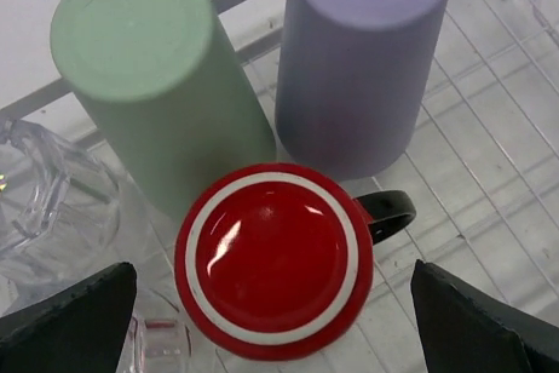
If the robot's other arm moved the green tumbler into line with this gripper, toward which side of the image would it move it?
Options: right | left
right
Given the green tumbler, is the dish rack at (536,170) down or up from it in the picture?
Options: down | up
down
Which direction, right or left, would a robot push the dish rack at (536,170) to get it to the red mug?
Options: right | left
left
